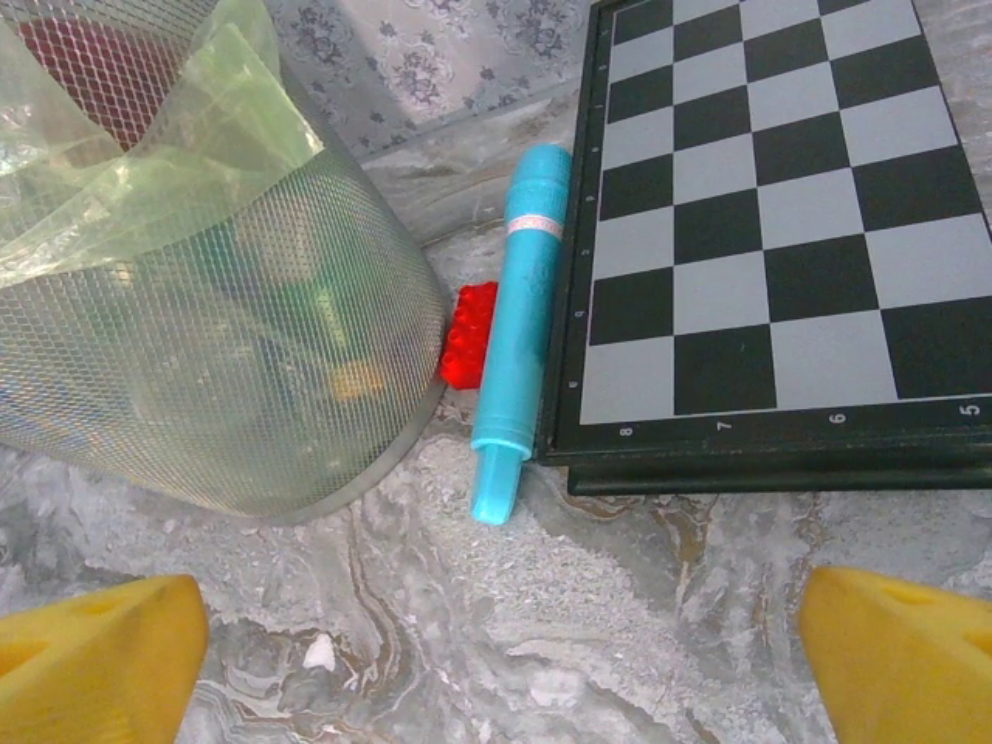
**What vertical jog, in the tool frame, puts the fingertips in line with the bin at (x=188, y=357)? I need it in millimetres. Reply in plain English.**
The up/down move of the end effector in its own frame that lines it up with the bin at (x=188, y=357) is 28 millimetres down.

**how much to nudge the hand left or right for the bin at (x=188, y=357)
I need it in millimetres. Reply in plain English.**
The lateral shift required before the jaws line up with the bin at (x=188, y=357) is 128 millimetres to the left.

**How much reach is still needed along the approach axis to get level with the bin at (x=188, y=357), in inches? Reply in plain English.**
In the gripper's forward direction, the gap from the tips to the bin at (x=188, y=357) measures 6.2 inches.

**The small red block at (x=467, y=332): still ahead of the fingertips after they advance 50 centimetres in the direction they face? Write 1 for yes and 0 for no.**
0

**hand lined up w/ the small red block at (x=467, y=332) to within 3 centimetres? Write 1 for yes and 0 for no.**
0

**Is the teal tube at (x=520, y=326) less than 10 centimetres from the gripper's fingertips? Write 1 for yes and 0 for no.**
0

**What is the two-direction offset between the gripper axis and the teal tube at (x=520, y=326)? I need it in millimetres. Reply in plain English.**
The alignment correction needed for the teal tube at (x=520, y=326) in the end effector's frame is 12 millimetres to the right and 44 millimetres down.

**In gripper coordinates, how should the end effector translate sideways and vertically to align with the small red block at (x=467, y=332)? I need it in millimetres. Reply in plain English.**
The in-plane displacement from the gripper axis to the small red block at (x=467, y=332) amounts to 18 millimetres to the left and 59 millimetres down.

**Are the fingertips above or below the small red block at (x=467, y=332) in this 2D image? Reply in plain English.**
The fingertips appear below the small red block at (x=467, y=332) in the 2D image.

